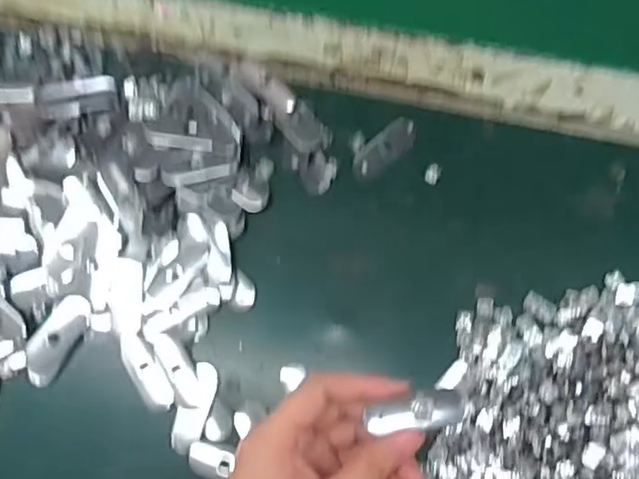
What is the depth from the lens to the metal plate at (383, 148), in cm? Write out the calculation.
Edge pixels: (353, 171), (414, 127)
Real span parallel to the image plane ≈ 5.1 cm
Apparent span = √((414 − 353)² + (171 − 127)²) = 75 px
Focal length ≈ 570 px
Distance = focal length × real span / apparent span = 570 × 5.1 / 75 = 38.8 cm
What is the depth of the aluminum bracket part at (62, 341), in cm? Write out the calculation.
Edge pixels: (86, 299), (28, 379)
Real span parallel to the image plane ≈ 6.3 cm
Apparent span = √((86 − 28)² + (379 − 299)²) = 99 px
Distance = focal length × real span / apparent span = 570 × 6.3 / 99 = 36.3 cm
